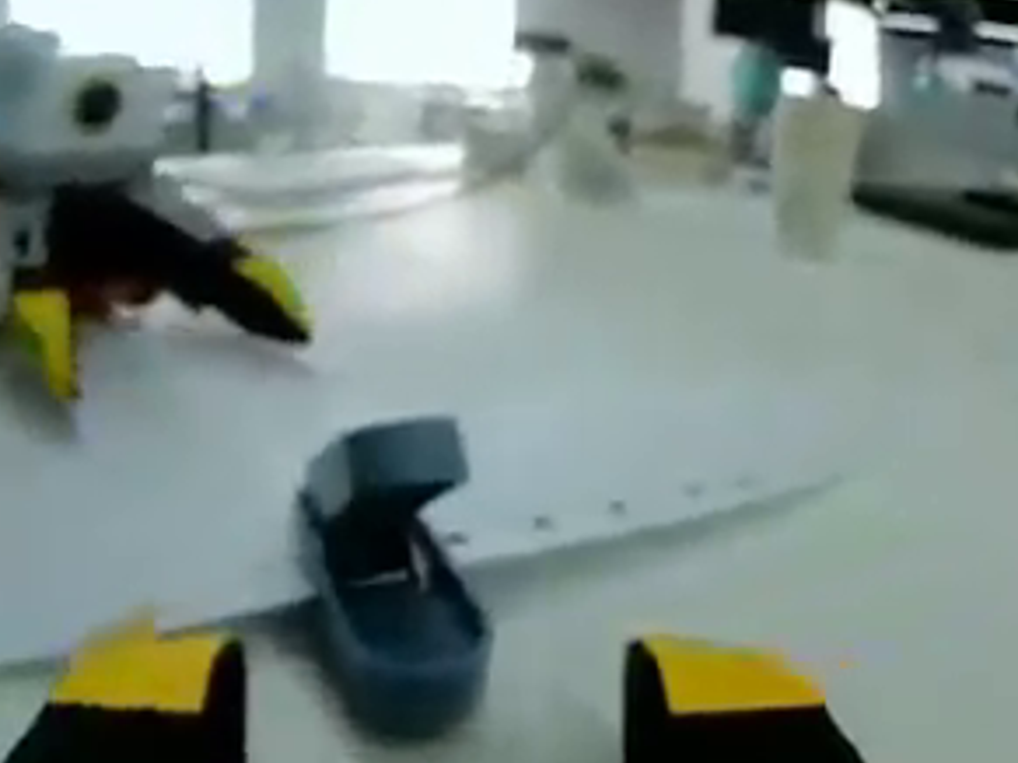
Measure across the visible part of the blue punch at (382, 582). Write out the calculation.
True span ≈ 2.8 cm
Edges: (314, 592), (457, 573)
Span in pixels = sqrt((457 - 314)^2 + (592 - 573)^2) = 144 px
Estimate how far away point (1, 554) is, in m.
0.166
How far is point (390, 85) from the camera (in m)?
4.820
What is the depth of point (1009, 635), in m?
0.129
